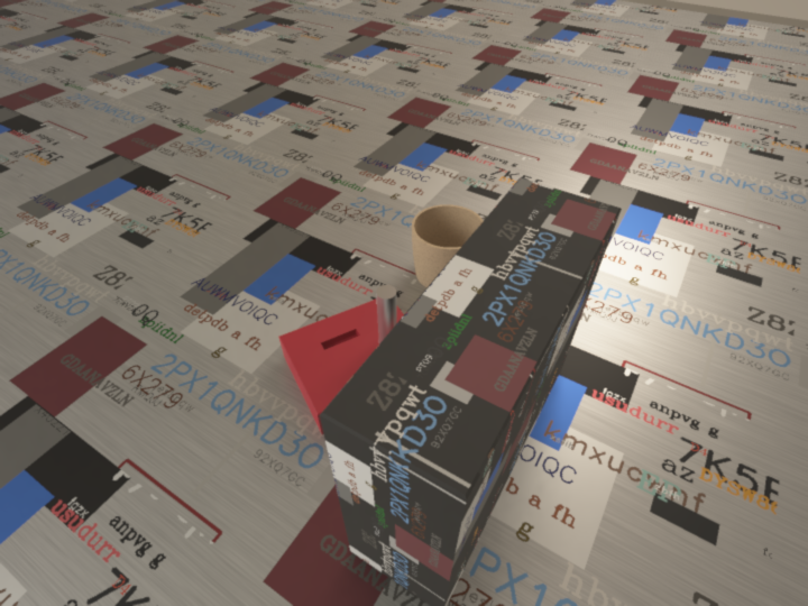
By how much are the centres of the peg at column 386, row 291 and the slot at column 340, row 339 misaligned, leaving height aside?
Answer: 0.027 m
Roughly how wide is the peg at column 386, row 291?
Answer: 0.010 m
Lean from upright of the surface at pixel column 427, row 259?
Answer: 4 degrees
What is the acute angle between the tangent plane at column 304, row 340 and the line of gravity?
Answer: 90 degrees
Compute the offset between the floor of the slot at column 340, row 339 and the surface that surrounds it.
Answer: 0.005 m
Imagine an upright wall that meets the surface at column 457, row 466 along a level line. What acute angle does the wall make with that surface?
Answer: 90 degrees
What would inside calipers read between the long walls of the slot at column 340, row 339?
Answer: 0.006 m
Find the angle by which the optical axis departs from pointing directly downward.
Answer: 44 degrees
